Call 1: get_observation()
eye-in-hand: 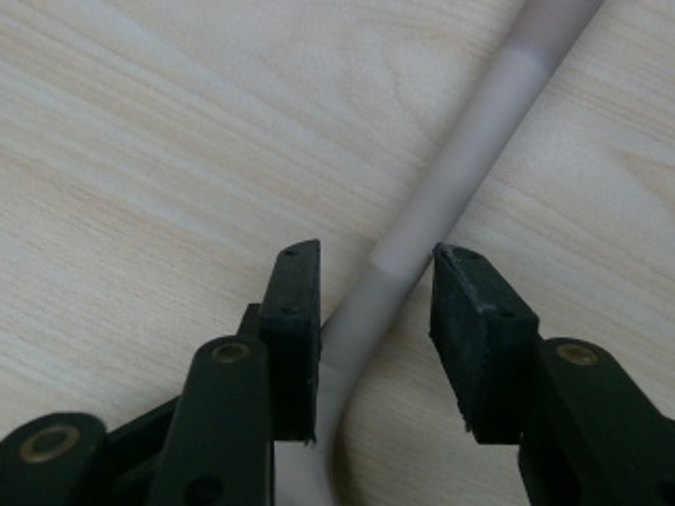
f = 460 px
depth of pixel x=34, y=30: 12.6 centimeters.
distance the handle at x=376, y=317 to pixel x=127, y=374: 7.2 centimeters.
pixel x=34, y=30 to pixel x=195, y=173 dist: 6.0 centimeters.
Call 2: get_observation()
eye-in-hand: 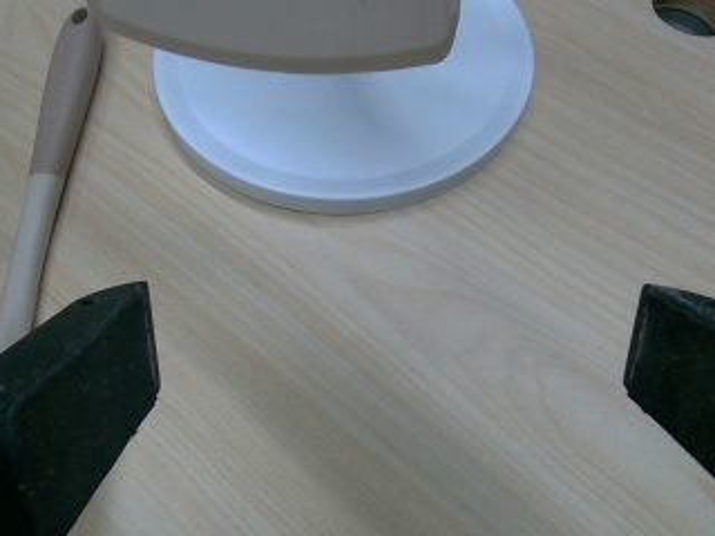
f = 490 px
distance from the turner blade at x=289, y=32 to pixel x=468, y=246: 12.8 centimeters.
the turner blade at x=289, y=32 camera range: 13.9 centimeters.
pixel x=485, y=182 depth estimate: 24.3 centimeters.
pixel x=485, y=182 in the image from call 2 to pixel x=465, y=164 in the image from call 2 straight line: 1.7 centimeters.
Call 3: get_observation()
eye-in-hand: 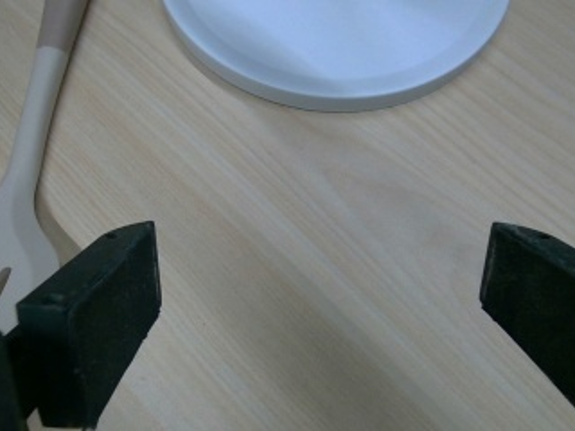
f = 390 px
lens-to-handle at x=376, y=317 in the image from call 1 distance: 9.7 centimeters.
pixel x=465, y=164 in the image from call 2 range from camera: 23.4 centimeters.
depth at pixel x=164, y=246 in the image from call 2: 22.6 centimeters.
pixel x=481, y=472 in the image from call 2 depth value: 18.6 centimeters.
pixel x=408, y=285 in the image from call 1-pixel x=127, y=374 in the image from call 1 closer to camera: Pixel x=408, y=285 in the image from call 1.
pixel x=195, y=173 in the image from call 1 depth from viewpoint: 12.4 centimeters.
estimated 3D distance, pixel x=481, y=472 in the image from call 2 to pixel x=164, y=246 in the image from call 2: 16.9 centimeters.
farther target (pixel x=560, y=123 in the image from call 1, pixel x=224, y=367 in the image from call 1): Pixel x=560, y=123 in the image from call 1.
